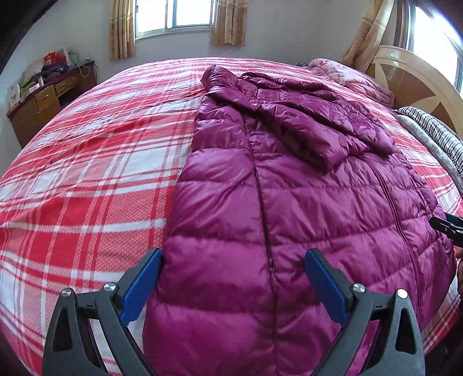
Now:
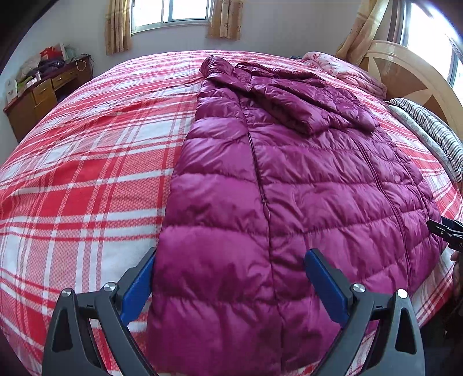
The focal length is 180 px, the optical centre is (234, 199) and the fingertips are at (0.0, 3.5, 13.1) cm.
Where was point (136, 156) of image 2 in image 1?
[123, 198]
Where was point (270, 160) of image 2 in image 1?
[279, 208]
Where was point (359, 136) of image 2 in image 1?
[376, 161]
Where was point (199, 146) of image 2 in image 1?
[194, 194]
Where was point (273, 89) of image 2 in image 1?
[284, 109]
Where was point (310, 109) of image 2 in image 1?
[328, 136]
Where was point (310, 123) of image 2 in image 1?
[329, 157]
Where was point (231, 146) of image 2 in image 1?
[232, 195]
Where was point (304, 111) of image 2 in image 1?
[322, 141]
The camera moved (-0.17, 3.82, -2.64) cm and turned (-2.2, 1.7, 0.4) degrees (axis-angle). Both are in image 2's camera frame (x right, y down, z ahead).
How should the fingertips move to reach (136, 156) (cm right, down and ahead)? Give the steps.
In image 1: (123, 198)
Lens distortion: too large to triangulate
Depth by eye ≈ 16.0 cm
Right of the camera ≈ -10.0 cm
Down from the camera ≈ -4.3 cm
From the fingertips = (right, down, depth) - fingertips = (-10.0, -4.3, 16.0) - (0.0, 3.5, 13.1) = (-10.0, -7.8, 2.9) cm
Would the fingertips close on that exact spot? no
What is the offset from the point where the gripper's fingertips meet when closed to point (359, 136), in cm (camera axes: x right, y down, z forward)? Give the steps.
In image 1: (376, 161)
Lens distortion: too large to triangulate
Depth by eye ≈ 21.9 cm
Right of the camera ≈ 19.5 cm
Down from the camera ≈ -9.9 cm
From the fingertips = (right, down, depth) - fingertips = (19.5, -9.9, 21.9) - (0.0, 3.5, 13.1) = (19.5, -13.4, 8.8) cm
Would the fingertips close on that exact spot? no
